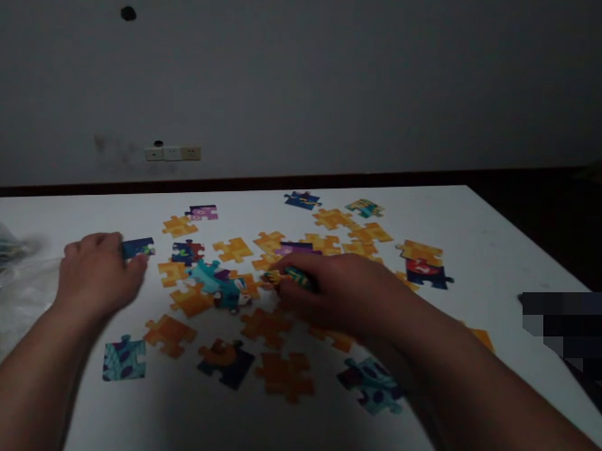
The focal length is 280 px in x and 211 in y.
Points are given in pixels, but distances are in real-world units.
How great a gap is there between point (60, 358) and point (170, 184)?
4.193 feet

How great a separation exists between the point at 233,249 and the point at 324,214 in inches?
6.80

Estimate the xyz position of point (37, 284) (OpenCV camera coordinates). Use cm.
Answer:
(-31.7, 10.0, 25.8)

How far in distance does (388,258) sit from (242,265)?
0.20 m

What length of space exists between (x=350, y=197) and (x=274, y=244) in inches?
7.49

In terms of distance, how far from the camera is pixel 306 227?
461 mm

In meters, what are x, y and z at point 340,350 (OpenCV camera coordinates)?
(0.039, 0.176, 0.331)

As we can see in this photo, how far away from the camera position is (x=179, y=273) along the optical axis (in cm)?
34.0

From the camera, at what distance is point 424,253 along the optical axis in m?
0.47

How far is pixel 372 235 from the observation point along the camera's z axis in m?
0.48

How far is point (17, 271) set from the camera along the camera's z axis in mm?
250

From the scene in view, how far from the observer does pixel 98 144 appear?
1010mm

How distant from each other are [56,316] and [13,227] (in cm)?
28.2

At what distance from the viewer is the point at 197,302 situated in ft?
1.05

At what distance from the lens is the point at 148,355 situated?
10.32 inches

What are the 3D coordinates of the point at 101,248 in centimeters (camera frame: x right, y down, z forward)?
(-24.0, 3.8, 29.0)

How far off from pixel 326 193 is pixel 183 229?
0.854ft

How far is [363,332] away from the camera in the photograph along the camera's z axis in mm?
296
